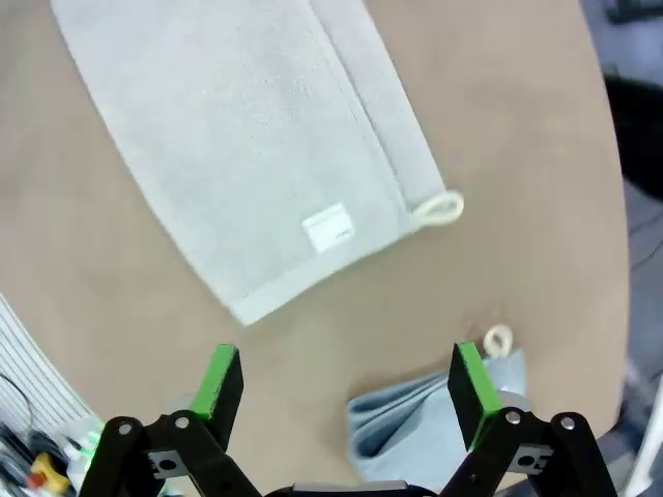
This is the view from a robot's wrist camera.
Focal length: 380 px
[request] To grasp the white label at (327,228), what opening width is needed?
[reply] I'd say 0.033 m.
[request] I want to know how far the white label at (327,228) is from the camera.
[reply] Estimated at 0.269 m.
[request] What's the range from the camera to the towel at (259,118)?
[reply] Somewhere near 0.237 m.
